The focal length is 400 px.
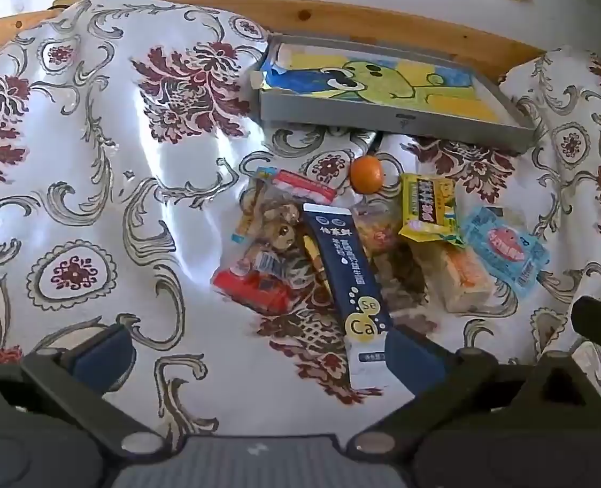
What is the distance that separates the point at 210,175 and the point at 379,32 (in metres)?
0.429

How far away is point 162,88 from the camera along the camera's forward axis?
1.333 feet

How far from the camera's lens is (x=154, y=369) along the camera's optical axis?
0.633 feet

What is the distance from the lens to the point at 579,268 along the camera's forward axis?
323 millimetres

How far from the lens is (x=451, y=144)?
1.440 ft

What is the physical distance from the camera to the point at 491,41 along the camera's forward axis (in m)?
0.577

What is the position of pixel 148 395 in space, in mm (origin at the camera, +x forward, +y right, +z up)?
(179, -75, -78)

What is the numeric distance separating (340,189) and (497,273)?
6.62 inches

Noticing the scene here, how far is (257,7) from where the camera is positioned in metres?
0.576

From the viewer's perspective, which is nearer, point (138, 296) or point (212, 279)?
point (138, 296)

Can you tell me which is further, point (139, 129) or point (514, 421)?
point (139, 129)

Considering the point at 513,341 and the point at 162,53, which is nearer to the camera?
the point at 513,341

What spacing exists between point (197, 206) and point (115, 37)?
0.882 feet

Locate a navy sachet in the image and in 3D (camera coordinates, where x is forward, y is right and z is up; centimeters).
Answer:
[355, 283], at (28.1, 3.9, -2.8)

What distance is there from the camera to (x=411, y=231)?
0.315m

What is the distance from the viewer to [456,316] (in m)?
0.282

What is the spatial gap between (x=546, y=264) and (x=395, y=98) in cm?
30.5

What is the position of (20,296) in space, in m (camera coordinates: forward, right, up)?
(0.213, -0.183, -0.037)
